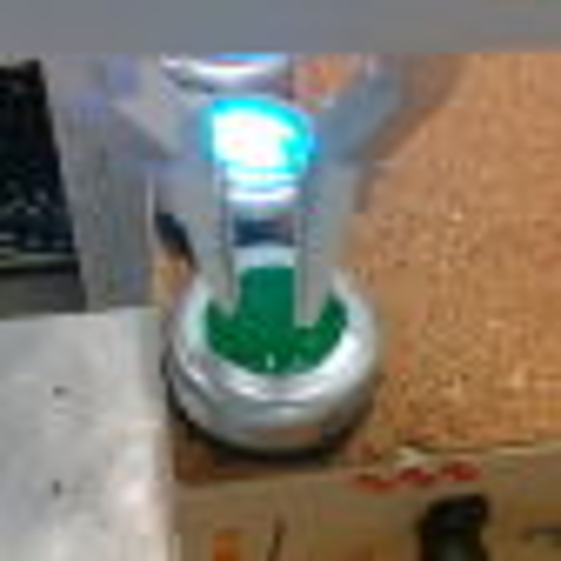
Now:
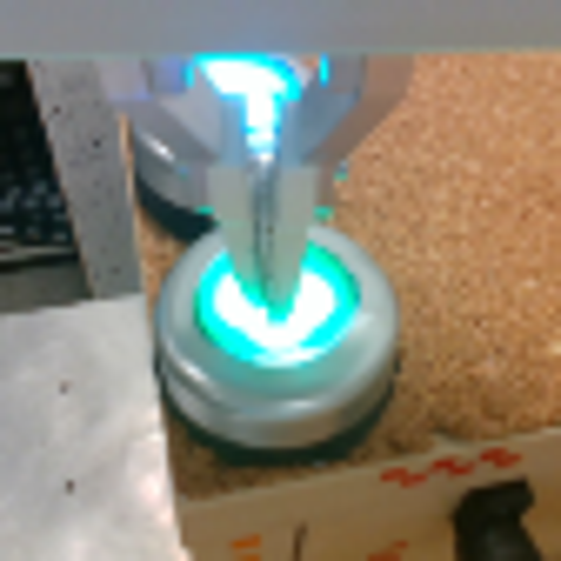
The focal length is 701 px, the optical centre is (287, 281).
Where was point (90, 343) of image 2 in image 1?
[86, 352]
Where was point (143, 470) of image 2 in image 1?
[129, 478]
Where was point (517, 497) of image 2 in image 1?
[476, 511]
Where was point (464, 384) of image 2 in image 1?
[432, 404]
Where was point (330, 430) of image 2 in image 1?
[313, 436]
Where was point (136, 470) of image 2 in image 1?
[122, 478]
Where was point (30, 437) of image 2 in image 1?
[21, 438]
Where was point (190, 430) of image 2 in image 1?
[192, 429]
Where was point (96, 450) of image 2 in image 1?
[85, 456]
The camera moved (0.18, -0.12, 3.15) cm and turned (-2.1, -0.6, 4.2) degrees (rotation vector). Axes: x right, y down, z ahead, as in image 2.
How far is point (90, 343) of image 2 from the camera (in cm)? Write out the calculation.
Match in image 1: (86, 352)
Lens distortion: small
Without the rotation = (86, 352) rotated by (2.1, 0.6, -4.2) degrees = (99, 340)
Disparity in x = 99 − 90 = 9 px, too small to triangulate
Estimated depth ≈ 75.2 cm
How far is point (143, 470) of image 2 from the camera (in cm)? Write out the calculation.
Match in image 1: (129, 478)
Lens distortion: small
Without the rotation = (129, 478) rotated by (2.1, 0.6, -4.2) degrees = (152, 461)
Disparity in x = 152 − 143 = 9 px, too small to triangulate
Estimated depth ≈ 67.2 cm
